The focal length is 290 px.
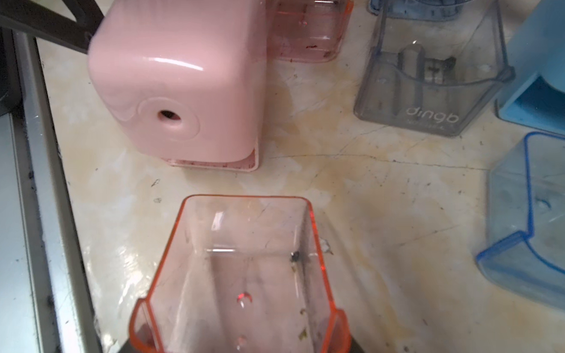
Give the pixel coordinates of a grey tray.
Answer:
(431, 75)

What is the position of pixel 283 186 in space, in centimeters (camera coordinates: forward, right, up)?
(15.4, -0.1, -0.5)

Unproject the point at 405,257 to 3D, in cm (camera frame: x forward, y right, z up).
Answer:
(14.2, 5.5, -3.5)

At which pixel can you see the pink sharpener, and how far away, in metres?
(178, 75), 0.085 metres

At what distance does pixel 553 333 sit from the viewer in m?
0.13

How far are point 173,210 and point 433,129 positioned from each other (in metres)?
0.14

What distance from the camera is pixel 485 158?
0.17 m

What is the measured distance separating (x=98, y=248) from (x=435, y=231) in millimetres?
165

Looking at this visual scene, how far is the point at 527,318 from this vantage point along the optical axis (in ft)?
0.44

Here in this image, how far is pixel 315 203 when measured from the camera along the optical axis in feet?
0.49

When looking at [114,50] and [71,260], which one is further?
[71,260]

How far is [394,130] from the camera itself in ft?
0.57

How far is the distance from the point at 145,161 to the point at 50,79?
4.17 inches

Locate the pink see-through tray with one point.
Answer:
(245, 276)

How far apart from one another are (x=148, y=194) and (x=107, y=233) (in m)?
0.03

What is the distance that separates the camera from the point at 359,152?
0.17 meters

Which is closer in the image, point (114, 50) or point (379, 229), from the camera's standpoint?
point (114, 50)

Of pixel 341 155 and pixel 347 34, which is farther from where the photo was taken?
pixel 347 34

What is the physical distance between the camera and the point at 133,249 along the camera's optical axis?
0.442 ft

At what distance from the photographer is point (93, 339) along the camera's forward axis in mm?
117
